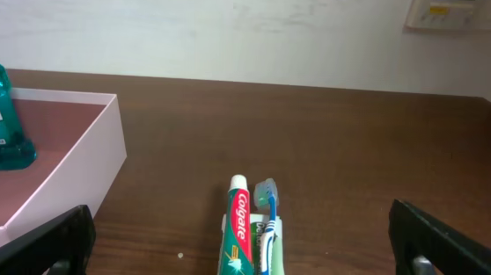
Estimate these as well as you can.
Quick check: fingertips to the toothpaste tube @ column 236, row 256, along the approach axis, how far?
8.0 cm.
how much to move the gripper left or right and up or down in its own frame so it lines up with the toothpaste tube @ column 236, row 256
Right 0.4 cm, down 11.5 cm.
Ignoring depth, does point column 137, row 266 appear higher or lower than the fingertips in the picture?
Lower.
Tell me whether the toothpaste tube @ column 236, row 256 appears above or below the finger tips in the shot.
Below.
